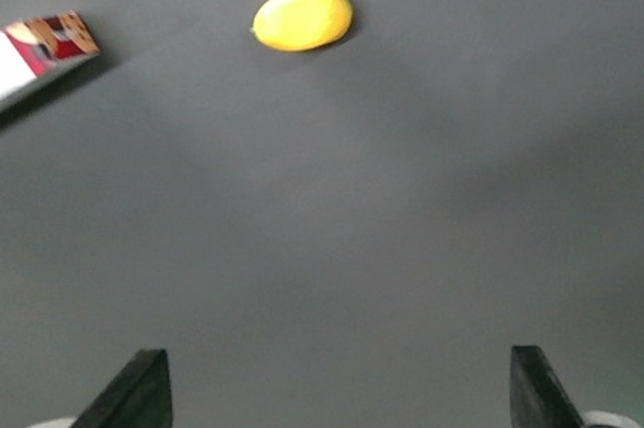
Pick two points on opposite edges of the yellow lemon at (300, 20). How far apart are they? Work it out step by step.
True span ~ 8.7 cm
Opposite edges: (254, 32), (351, 8)
Apparent span = sqrt((351 - 254)**2 + (32 - 8)**2) = 100 px
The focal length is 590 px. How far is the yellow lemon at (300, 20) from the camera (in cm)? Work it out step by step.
Depth = focal length * true span / apparent span = 590 * 8.7 / 100 = 51.3 cm
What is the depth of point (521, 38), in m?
0.532
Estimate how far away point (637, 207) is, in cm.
57.4
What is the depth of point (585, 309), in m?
0.605
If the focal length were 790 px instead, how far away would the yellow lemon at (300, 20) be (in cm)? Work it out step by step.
Depth = focal length * true span / apparent span = 790 * 8.7 / 100 = 68.7 cm
